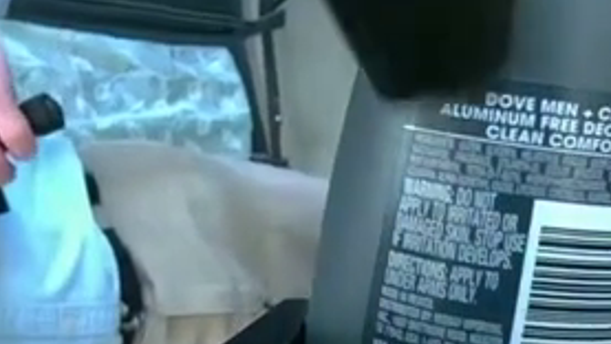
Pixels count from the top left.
Input: How far is the labelled tube at (530, 219) from where the picture was taken? Measure in cm. Answer in JSON.
Output: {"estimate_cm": 6.8}
